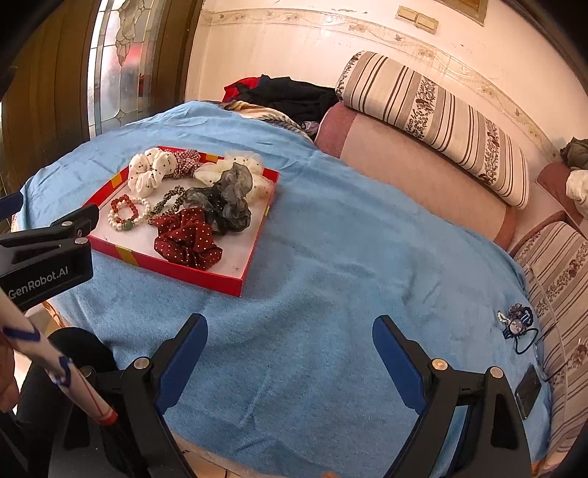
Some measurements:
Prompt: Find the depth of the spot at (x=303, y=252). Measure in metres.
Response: about 0.314 metres

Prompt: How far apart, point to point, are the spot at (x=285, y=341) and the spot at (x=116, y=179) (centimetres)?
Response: about 35.6 centimetres

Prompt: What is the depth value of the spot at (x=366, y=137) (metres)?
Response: about 0.600 metres

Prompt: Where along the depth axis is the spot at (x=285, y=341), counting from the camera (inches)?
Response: about 8.3 inches

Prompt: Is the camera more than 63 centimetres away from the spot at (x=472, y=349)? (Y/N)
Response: N

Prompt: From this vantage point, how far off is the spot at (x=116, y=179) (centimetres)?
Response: about 27.5 centimetres

